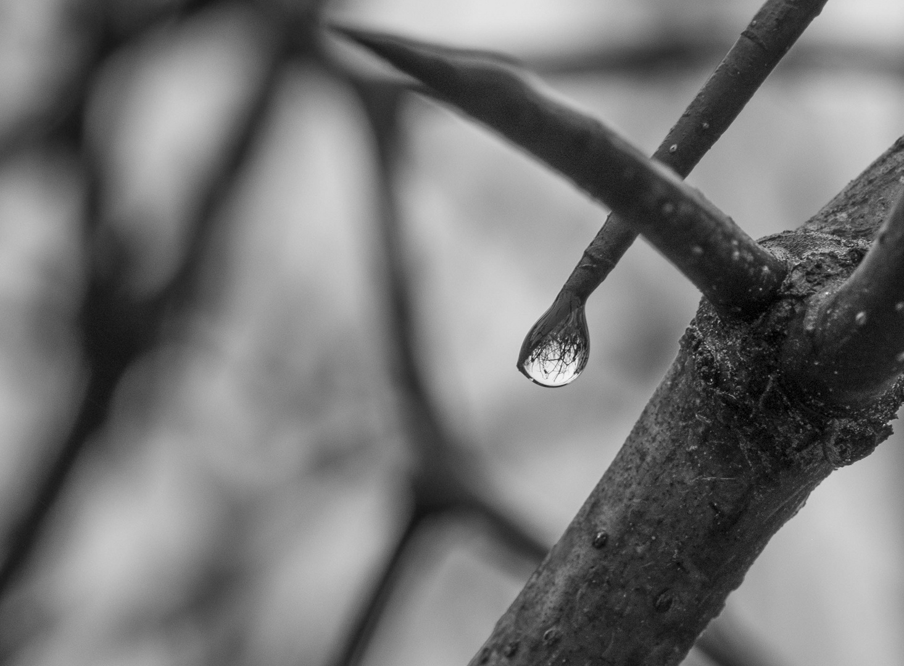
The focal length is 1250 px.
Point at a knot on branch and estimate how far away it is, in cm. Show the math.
Pixel: (772, 366)
Edges: (777, 234), (790, 467)
Size in pixels = sqrt((790 - 777)^2 + (467 - 234)^2) = 233 px
Actual size: about 1.2 cm
Distance = focal length * actual size / size in pixels = 1250 * 1.2 / 233 = 6.4 cm
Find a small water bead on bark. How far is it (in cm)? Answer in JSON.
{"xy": [557, 345], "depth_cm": 6.7}
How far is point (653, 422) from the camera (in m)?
0.07
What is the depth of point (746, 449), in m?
0.07
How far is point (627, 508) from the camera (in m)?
0.07
